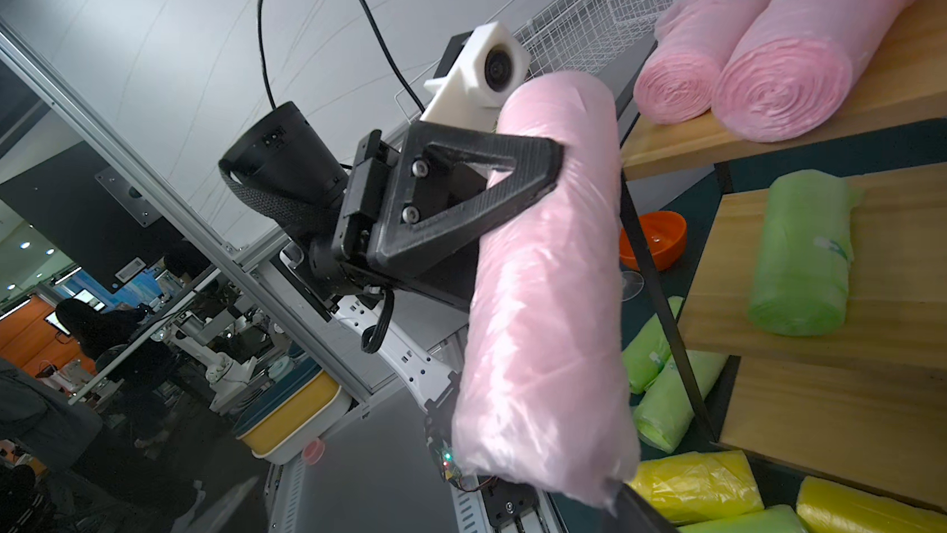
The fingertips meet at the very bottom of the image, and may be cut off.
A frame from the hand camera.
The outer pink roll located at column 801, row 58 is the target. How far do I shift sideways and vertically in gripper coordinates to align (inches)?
Move 6.4 inches to the right and 3.9 inches up.
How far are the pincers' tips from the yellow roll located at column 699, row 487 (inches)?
My estimate: 15.5 inches.
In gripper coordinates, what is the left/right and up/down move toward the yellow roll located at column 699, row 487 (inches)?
In the tool frame, pointing the fingers straight at the yellow roll located at column 699, row 487 calls for a shift of 10.3 inches to the right and 9.0 inches down.
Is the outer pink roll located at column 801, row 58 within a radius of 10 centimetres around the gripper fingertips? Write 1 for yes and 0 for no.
0
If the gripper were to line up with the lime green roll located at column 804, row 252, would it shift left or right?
Should be right.
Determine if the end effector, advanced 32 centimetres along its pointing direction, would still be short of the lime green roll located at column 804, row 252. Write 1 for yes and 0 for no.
0
